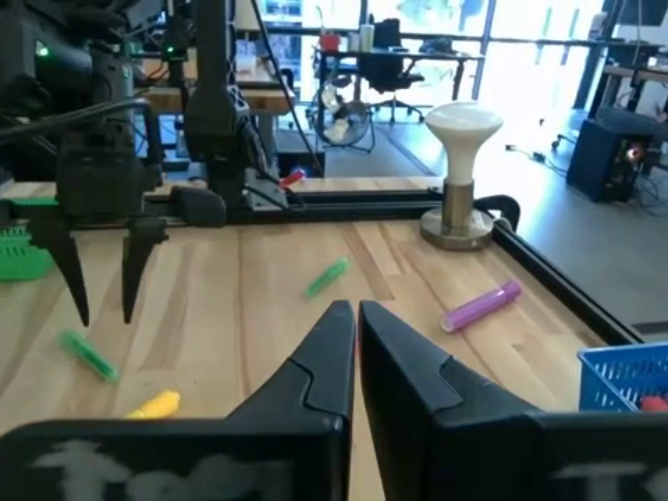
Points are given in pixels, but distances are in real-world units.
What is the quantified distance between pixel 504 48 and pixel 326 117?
1849mm

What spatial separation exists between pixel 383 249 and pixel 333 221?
0.10 m

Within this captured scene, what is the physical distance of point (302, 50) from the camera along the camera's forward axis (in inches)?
144.70

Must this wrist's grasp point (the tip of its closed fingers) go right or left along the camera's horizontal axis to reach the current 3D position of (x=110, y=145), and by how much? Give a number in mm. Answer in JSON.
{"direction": "left", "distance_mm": 166}

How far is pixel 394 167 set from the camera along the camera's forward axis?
326.1 cm

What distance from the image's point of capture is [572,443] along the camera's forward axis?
36 millimetres

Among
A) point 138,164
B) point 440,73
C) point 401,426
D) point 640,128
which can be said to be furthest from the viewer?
point 440,73

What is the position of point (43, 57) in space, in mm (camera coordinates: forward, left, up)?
(264, 175, 116)

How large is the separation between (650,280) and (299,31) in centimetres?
294.8

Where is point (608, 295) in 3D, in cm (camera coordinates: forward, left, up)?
(206.7, -123.7, -20.3)

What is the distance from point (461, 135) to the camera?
1.767 ft

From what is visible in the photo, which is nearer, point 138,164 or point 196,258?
point 138,164

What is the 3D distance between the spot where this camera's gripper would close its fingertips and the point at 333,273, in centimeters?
41.4

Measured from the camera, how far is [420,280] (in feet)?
1.74

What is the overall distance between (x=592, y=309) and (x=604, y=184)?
3012mm

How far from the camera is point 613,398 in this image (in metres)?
0.31

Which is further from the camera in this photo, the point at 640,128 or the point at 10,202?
the point at 640,128

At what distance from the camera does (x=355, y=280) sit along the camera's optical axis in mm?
525

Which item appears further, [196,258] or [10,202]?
[196,258]

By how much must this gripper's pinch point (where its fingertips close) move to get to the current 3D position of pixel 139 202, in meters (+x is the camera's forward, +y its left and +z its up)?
(0.193, 0.139, 0.050)

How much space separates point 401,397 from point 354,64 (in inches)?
152.40

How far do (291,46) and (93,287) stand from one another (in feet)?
11.81

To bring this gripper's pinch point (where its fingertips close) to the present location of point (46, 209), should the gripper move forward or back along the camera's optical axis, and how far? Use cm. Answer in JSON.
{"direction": "forward", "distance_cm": 21.2}

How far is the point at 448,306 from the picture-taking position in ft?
1.60

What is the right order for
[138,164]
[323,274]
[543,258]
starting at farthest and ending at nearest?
[543,258]
[323,274]
[138,164]

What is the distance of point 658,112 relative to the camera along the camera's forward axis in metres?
3.26

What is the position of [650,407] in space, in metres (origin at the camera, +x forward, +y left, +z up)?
(0.353, -0.243, -0.120)
